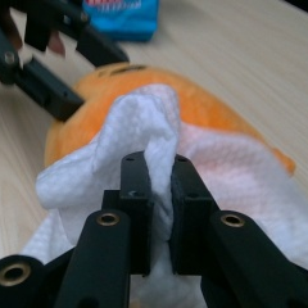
depth of the wipe at (143, 122)	10 centimetres
the plush at (216, 108) range from camera	14 centimetres
the point at (153, 147) z-depth	10 centimetres
the point at (75, 162) camera distance	10 centimetres
more remote of the point at (110, 17) and the point at (122, 190)	the point at (110, 17)
depth offset the point at (281, 84) relative to the point at (12, 116)	10 centimetres
depth to the point at (247, 19)	45 centimetres
